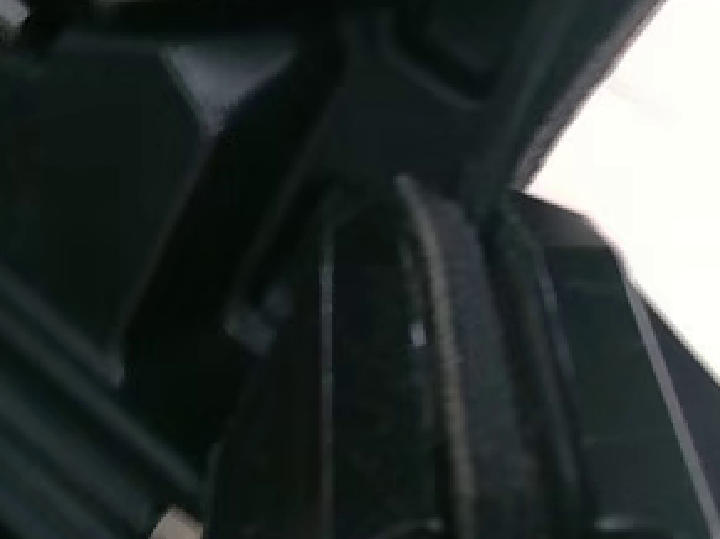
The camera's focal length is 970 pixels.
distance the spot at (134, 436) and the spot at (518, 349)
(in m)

0.08 m

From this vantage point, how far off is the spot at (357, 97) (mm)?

115 mm

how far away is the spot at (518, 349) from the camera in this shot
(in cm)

7 cm

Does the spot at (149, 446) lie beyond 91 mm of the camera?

yes

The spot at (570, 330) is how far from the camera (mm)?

68 mm

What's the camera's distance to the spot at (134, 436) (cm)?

13 cm

